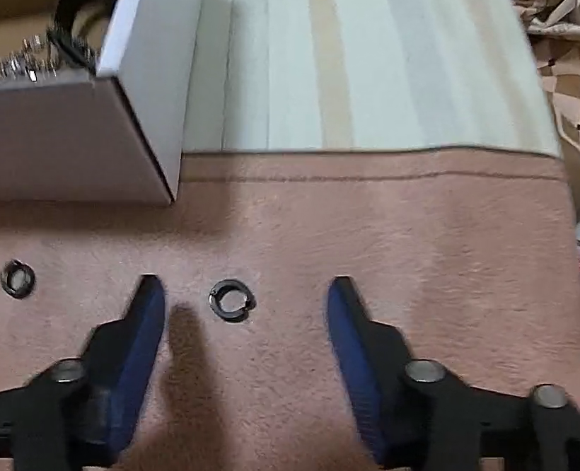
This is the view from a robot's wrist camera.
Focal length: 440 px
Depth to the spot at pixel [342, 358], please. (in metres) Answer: 0.104 metres
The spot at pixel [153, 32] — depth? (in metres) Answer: 0.107 metres
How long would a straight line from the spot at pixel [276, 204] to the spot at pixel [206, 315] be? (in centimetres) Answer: 4.4 centimetres
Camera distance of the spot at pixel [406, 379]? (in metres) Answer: 0.081 metres
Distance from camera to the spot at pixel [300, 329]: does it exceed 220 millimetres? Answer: no
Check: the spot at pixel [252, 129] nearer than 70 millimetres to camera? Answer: no
